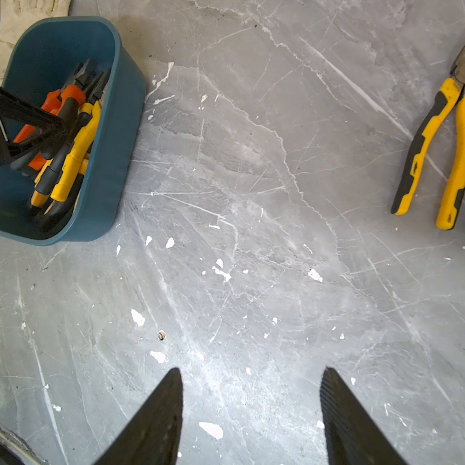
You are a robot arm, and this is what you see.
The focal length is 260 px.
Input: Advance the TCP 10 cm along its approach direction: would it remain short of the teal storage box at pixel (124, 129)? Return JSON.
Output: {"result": true}
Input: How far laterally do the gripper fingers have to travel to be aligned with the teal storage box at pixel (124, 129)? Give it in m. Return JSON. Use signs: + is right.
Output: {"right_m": -0.141}
